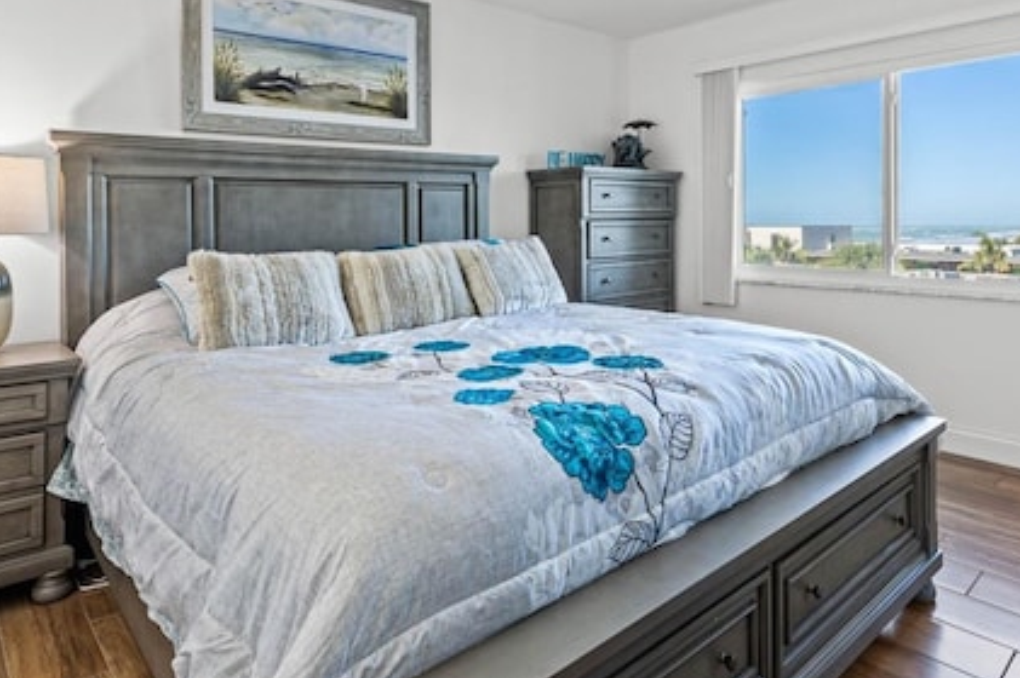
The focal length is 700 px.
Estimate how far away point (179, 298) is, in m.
2.393
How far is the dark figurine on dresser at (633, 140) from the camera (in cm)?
455.1
